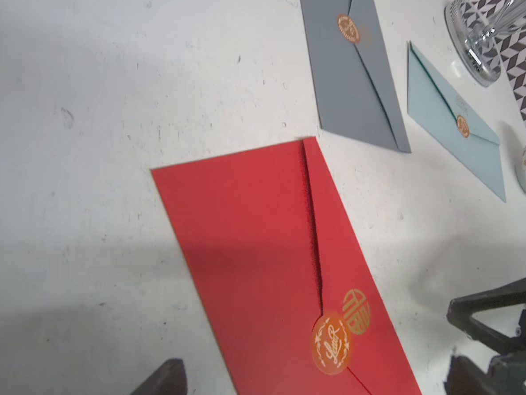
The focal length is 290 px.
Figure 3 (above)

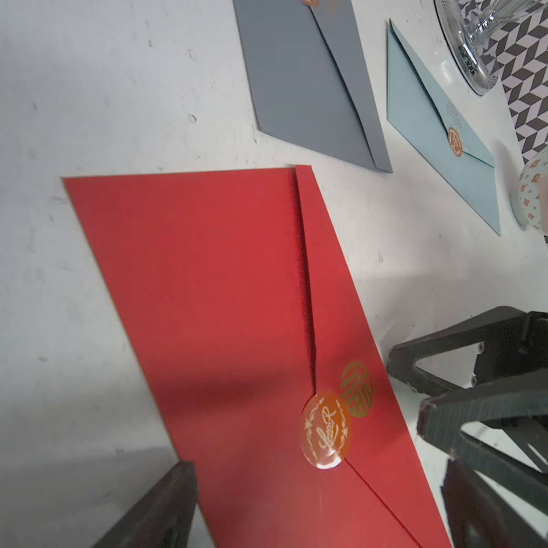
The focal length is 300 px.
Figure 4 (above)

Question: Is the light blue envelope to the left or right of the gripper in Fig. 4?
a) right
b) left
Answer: a

